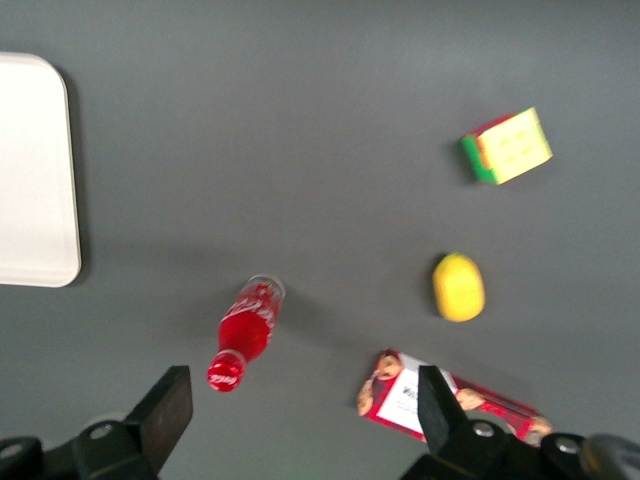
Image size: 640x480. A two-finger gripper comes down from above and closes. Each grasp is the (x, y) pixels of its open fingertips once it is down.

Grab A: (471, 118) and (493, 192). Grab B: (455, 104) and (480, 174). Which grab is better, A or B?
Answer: A

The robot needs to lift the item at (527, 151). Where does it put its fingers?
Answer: [[487, 112], [511, 182]]

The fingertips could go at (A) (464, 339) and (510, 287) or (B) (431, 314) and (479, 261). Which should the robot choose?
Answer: B

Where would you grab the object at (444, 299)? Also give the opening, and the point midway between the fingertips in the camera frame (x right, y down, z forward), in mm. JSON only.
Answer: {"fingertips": [[426, 291], [480, 277]], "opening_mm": 67, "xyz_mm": [158, 54, 469]}

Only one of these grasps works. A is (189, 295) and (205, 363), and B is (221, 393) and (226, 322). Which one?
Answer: B

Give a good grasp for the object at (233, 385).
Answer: [[208, 339], [262, 358]]

